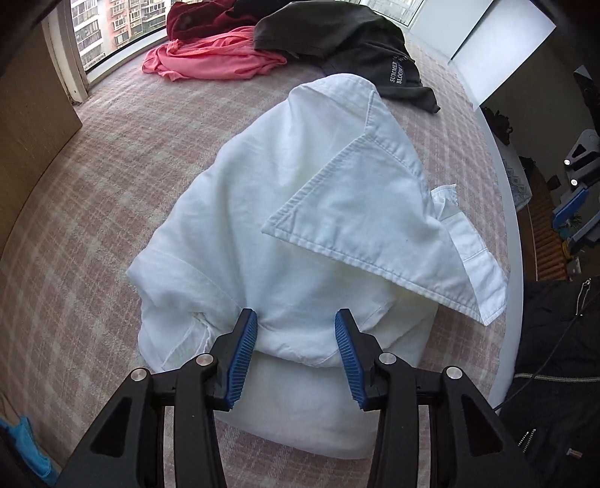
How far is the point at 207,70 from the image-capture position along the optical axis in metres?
0.194

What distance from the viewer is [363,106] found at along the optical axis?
0.400ft

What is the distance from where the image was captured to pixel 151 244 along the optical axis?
0.387ft

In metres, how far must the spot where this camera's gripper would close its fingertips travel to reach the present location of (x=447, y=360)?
0.152

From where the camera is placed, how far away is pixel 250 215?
126mm

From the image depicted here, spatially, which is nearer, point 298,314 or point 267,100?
point 298,314

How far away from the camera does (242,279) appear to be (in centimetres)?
12.4

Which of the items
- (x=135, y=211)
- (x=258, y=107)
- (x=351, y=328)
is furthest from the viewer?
(x=258, y=107)

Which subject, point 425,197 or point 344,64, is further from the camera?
point 344,64

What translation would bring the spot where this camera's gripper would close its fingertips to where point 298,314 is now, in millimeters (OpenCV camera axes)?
(1, -2, -7)

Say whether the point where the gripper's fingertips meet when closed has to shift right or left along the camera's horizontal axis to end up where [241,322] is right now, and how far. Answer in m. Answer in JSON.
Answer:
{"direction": "left", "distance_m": 0.026}

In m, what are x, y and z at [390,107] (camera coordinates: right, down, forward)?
(0.129, -0.201, 0.250)

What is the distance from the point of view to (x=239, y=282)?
12.3 cm

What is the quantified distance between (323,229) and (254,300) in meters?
0.053

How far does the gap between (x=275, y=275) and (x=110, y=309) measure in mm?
121

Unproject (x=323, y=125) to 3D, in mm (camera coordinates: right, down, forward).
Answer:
(17, -83, 132)

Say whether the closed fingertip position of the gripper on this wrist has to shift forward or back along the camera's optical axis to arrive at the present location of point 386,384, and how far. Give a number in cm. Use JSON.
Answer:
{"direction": "back", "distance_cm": 6.2}

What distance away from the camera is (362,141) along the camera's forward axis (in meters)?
0.119

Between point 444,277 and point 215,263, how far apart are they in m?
0.129

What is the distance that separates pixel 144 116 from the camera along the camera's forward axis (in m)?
0.168

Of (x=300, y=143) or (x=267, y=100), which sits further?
(x=267, y=100)

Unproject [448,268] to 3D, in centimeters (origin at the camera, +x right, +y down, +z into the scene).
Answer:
(8.7, 0.8, 11.2)

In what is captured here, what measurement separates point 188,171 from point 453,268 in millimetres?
198

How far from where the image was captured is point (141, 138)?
0.527ft

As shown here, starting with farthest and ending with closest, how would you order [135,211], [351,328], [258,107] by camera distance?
1. [258,107]
2. [135,211]
3. [351,328]

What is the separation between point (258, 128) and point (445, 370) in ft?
0.557

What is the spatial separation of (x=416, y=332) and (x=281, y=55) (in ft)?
1.091
